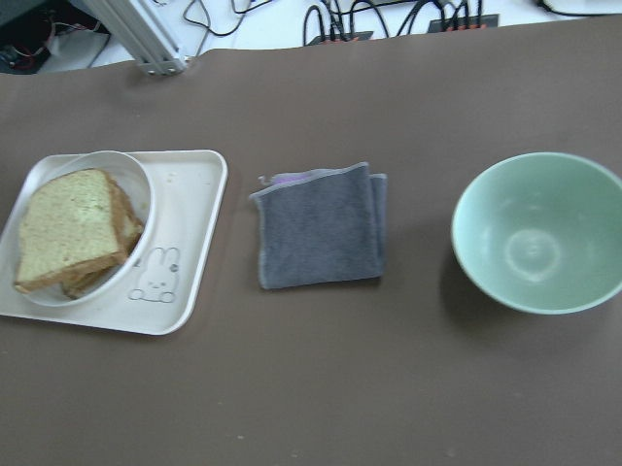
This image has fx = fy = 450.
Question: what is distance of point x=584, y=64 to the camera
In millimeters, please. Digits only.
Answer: 452

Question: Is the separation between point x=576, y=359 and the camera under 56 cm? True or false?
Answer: true

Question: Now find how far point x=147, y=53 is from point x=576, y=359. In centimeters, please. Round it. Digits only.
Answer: 60

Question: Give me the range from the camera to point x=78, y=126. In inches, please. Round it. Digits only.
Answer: 25

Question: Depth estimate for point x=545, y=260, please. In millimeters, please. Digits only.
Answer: 379

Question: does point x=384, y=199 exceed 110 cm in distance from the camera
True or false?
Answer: false

